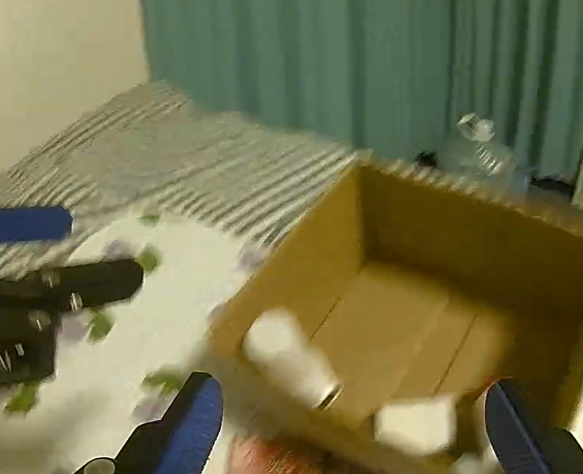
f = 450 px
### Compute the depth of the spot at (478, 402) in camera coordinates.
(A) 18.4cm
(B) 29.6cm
B

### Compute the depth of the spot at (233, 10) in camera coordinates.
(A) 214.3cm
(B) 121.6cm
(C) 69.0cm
B

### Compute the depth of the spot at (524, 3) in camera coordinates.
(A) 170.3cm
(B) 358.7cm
A

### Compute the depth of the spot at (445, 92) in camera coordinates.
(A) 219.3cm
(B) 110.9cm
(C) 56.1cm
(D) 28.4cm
A

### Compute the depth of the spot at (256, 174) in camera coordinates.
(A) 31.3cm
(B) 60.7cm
B

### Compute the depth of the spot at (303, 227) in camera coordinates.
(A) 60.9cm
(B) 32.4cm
B

